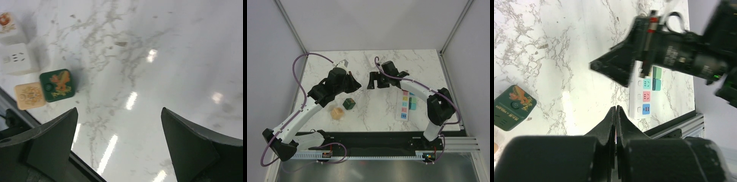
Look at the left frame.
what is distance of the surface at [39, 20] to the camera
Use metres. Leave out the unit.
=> 0.353
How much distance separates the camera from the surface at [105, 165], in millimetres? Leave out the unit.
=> 341
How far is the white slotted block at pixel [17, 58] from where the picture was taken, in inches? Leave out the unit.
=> 12.8
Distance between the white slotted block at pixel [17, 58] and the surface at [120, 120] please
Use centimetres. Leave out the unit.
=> 26.4
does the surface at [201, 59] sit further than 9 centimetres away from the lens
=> yes
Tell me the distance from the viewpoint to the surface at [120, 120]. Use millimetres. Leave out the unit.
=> 297
